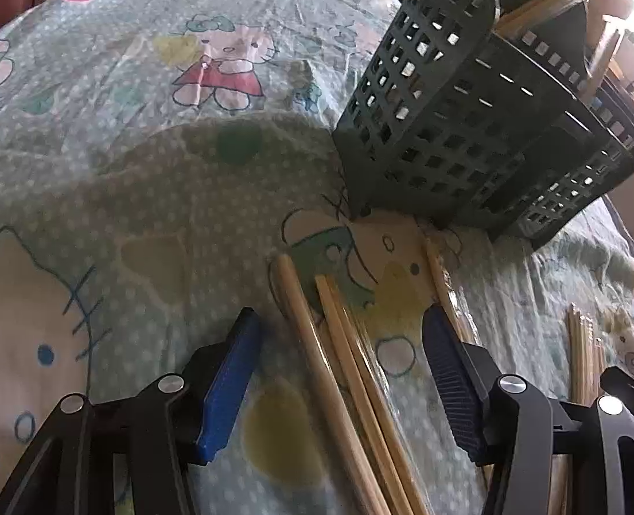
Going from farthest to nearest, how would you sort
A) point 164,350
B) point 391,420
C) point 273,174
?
point 273,174 > point 391,420 > point 164,350

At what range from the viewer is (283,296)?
12.9 centimetres

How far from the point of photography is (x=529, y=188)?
0.173 metres

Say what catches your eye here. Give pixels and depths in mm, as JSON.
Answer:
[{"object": "dark green plastic lattice caddy", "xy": [458, 120], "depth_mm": 128}, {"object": "cartoon-print tablecloth", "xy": [67, 166], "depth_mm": 114}]

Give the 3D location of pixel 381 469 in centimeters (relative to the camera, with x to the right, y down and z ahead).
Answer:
(2.2, 7.6, 10.9)

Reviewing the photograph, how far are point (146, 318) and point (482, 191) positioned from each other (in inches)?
6.62

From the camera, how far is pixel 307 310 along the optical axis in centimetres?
12.7

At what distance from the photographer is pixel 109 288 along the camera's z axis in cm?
9.9

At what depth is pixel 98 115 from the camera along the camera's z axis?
0.132 metres

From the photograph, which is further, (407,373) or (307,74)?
(307,74)

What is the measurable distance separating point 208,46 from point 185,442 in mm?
218

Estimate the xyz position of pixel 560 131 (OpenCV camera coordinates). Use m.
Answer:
(0.119, -0.060, 0.135)

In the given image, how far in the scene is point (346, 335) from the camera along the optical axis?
13.3 cm

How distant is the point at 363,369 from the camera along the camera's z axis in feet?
0.417

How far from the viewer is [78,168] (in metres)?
0.116

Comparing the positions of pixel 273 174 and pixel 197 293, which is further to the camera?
pixel 273 174

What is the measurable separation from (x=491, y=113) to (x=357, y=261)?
8.7cm

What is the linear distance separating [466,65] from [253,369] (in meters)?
0.126
